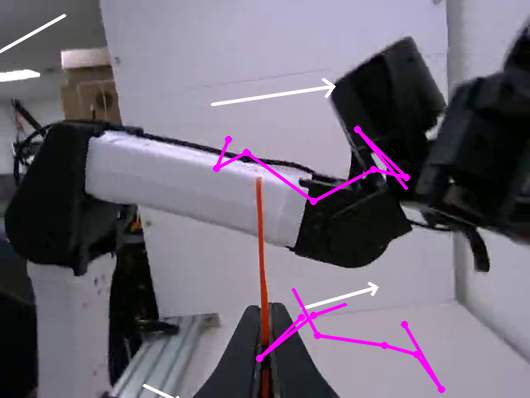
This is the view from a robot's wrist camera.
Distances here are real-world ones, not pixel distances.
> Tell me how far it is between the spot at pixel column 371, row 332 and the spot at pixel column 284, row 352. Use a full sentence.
From the spot at pixel column 371, row 332 to the spot at pixel column 284, row 352 it is 77 cm.
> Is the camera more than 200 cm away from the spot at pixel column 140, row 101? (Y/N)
N
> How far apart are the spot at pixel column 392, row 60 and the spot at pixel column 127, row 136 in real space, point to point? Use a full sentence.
The spot at pixel column 127, row 136 lies at a distance from the spot at pixel column 392, row 60 of about 22 cm.
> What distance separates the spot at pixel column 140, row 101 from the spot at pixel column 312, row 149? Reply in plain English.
Straight-line distance, the spot at pixel column 140, row 101 to the spot at pixel column 312, row 149: 42 cm.
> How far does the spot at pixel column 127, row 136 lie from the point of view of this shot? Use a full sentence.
The z-distance from the camera to the spot at pixel column 127, row 136 is 28 cm.
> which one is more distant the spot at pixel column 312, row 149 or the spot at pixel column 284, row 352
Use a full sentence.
From the camera's viewpoint, the farther of the spot at pixel column 312, row 149 and the spot at pixel column 284, row 352 is the spot at pixel column 312, row 149.
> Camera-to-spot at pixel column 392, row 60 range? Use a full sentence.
The camera depth at the spot at pixel column 392, row 60 is 21 cm.
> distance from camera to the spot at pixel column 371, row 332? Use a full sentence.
The distance from the camera to the spot at pixel column 371, row 332 is 74 cm.
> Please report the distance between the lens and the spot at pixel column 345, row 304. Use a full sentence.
The depth of the spot at pixel column 345, row 304 is 84 cm.
